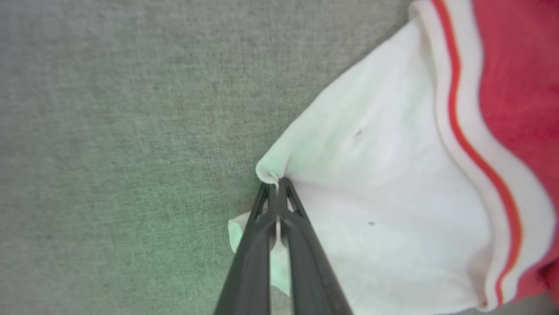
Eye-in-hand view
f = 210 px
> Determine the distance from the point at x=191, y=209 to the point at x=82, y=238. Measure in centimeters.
5.5 centimeters or so.
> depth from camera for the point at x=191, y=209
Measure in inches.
Somewhere near 3.6 inches.
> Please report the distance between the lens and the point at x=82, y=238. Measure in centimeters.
Looks like 9.5 centimeters.
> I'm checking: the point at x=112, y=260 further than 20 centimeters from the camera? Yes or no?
no
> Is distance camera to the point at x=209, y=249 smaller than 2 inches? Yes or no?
no
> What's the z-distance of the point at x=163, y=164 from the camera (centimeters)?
8.6 centimeters.
